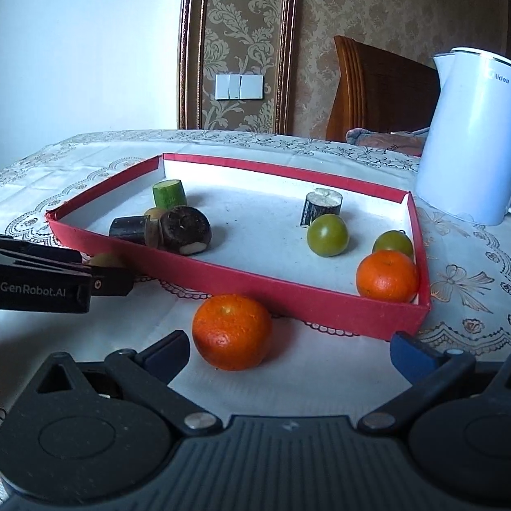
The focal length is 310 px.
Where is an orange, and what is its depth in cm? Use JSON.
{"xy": [231, 327], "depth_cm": 14.6}
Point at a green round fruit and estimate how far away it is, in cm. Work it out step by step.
Location: (327, 237)
Endpoints: (320, 216), (334, 255)
Size in the image = sqrt((334 - 320)^2 + (255 - 216)^2) = 41 px
Real size: about 3.3 cm
Depth = focal length * real size / size in the image = 310 * 3.3 / 41 = 25.0 cm
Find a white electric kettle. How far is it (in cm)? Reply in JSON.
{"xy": [470, 174], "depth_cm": 33.6}
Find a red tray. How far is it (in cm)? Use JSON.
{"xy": [334, 307], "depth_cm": 17.4}
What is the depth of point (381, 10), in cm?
104.4
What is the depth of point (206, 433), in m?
0.053
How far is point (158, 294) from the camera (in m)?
0.199
